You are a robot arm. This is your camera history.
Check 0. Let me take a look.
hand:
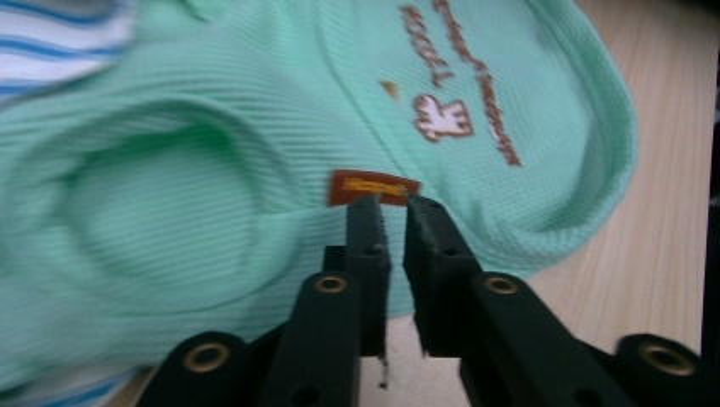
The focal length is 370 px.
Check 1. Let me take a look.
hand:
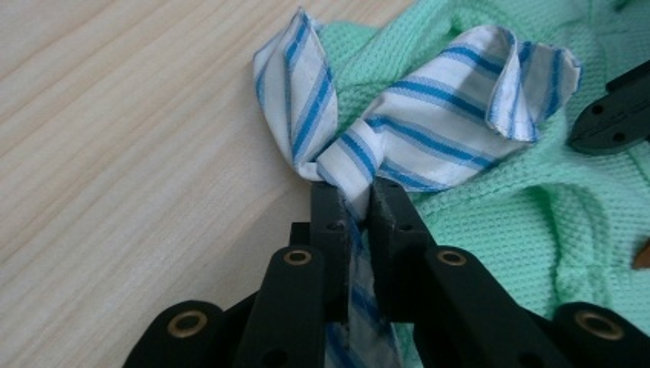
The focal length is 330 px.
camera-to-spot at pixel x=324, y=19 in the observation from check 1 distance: 14.0 centimetres.
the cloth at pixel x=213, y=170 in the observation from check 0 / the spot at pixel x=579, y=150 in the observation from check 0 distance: 13.8 centimetres.
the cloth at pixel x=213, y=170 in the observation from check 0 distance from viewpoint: 10.1 centimetres.
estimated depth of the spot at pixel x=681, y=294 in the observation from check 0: 15.0 centimetres.
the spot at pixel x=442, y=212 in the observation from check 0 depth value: 9.0 centimetres.
